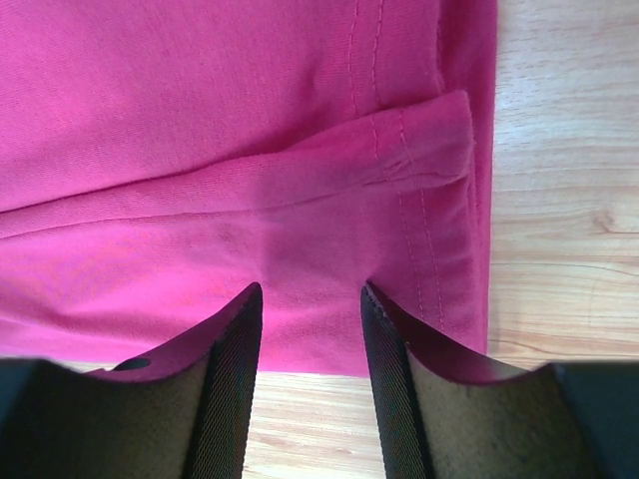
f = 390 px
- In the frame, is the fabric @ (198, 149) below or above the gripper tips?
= above
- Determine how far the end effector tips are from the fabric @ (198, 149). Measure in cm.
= 6.6
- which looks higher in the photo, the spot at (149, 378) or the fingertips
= the fingertips
